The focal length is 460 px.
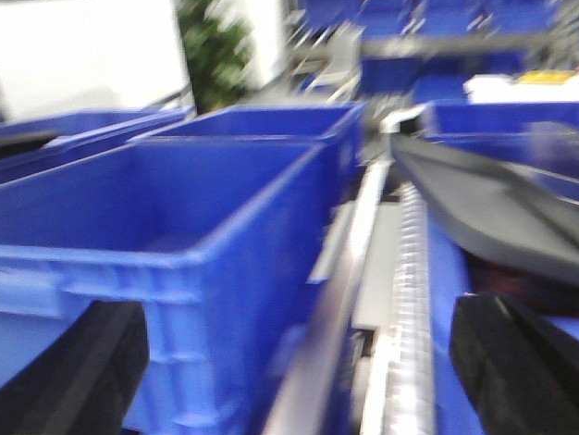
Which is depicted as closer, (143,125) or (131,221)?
(131,221)

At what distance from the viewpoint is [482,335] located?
0.103 metres

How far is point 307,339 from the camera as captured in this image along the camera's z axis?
489 mm

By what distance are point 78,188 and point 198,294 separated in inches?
15.51

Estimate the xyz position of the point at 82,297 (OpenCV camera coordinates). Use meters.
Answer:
(-0.142, 0.055, 0.321)

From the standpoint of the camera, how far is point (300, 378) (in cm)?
43.8

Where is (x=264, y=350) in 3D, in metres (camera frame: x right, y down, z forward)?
(-0.024, 0.131, 0.458)

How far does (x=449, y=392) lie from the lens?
31.4 centimetres

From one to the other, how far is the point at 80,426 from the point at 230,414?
1.081ft

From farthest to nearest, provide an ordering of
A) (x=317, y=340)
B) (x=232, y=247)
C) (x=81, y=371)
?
(x=317, y=340) → (x=232, y=247) → (x=81, y=371)

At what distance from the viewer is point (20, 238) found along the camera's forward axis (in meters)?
0.541

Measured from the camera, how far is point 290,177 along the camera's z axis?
51.9 cm

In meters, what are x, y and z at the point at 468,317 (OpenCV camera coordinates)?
(0.042, 0.023, 0.109)

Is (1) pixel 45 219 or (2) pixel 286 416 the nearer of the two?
(2) pixel 286 416

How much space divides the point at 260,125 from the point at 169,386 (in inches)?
30.16

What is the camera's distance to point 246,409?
0.413m

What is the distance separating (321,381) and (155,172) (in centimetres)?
45.4

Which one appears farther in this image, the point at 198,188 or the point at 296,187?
the point at 198,188

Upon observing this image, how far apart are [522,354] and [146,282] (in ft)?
0.794

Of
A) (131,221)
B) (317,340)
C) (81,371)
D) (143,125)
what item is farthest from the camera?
(143,125)

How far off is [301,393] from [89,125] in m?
0.930

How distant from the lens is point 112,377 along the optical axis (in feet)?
0.322

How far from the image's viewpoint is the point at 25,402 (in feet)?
0.264
